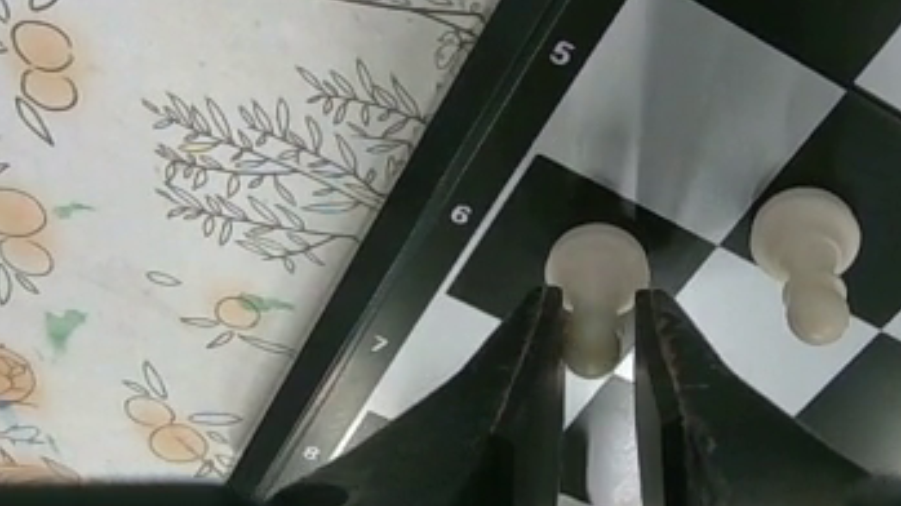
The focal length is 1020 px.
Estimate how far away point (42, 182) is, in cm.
17.5
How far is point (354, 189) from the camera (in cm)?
17.3
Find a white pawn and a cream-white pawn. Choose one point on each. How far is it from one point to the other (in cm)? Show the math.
White pawn: pixel (804, 236), depth ≈ 14.5 cm
Cream-white pawn: pixel (597, 262), depth ≈ 15.1 cm
Offset across the image ≈ 3.0 cm
Depth offset = 15.1 - 14.5 = 0.6 cm
Straight-line distance = √(offset across the image² + depth offset²) = √(3.0² + 0.6²) = 3.1 cm
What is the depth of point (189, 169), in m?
0.17
